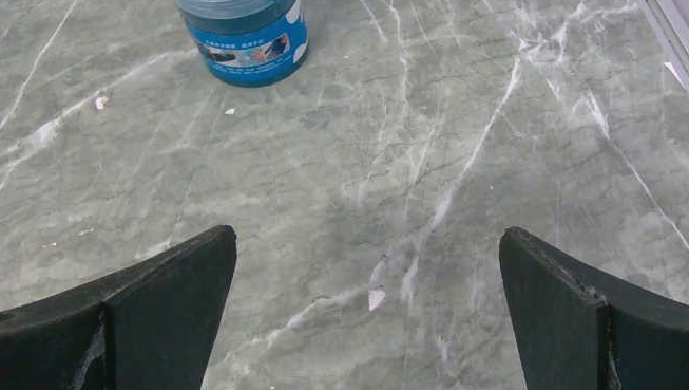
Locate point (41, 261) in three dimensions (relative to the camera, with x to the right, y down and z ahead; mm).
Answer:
(-144, 32, 233)

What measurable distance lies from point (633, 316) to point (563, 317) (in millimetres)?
24

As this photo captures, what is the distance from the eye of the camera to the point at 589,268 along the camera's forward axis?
9.9 centimetres

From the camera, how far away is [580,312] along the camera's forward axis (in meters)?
0.09

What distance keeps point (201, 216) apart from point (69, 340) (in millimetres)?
164

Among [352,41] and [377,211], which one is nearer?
[377,211]

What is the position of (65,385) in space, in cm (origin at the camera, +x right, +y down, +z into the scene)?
(-4.3, 2.9, 7.5)

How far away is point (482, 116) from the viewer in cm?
25.0

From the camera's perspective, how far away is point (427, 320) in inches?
8.05

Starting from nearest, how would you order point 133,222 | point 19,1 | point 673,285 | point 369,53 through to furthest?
point 673,285
point 133,222
point 369,53
point 19,1

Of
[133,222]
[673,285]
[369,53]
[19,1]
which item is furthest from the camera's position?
[19,1]

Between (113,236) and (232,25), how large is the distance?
0.12 m

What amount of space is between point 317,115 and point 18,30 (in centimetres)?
20.8

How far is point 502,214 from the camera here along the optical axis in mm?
224

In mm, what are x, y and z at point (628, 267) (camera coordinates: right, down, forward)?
(135, 35, 207)

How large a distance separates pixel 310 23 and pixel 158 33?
0.10 meters

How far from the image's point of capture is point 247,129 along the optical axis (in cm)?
25.8

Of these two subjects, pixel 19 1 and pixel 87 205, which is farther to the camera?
pixel 19 1

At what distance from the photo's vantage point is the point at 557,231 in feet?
0.71

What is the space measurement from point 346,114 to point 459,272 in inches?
4.21

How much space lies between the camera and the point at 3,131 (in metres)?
0.27

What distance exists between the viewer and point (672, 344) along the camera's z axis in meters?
0.06

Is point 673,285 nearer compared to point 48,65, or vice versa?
point 673,285
